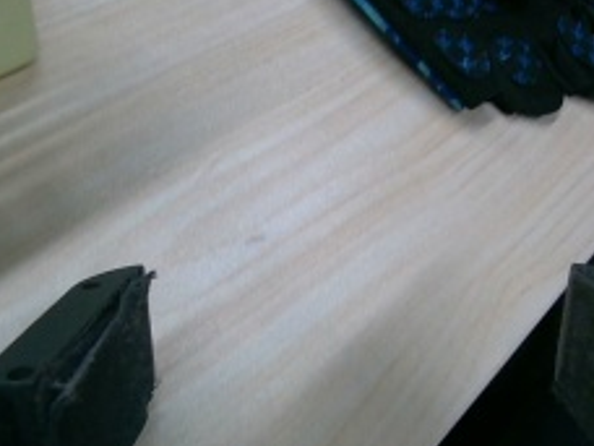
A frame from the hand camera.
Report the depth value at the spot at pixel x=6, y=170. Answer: 125 millimeters.
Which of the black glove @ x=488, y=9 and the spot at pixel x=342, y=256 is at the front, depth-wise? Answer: The spot at pixel x=342, y=256.
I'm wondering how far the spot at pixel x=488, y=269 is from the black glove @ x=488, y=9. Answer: 91 millimeters.
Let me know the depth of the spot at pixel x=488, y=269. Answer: 138 millimeters.
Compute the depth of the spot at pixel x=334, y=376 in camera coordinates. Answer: 116 millimeters.
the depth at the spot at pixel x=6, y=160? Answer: 126 millimeters.
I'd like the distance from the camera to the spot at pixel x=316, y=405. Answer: 112 millimeters.
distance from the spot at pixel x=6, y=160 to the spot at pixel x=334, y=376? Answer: 85 millimeters.
